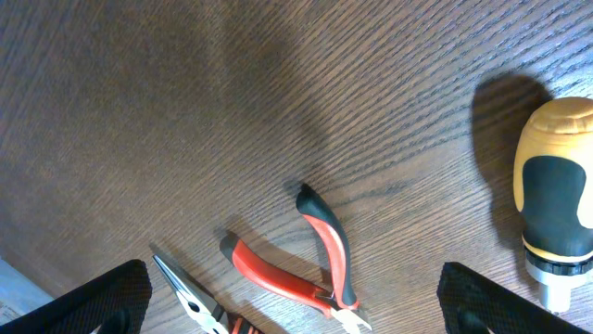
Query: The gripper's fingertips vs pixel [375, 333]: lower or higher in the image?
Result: higher
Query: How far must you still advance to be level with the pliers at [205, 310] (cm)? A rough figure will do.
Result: 7 centimetres
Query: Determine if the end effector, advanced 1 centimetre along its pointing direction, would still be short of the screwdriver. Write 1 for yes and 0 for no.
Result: 1
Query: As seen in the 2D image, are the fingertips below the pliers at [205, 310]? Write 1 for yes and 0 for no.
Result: 0
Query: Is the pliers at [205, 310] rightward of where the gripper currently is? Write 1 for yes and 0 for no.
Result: 0
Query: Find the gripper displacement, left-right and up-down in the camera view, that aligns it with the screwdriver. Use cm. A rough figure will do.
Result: 10 centimetres to the right, then 2 centimetres up
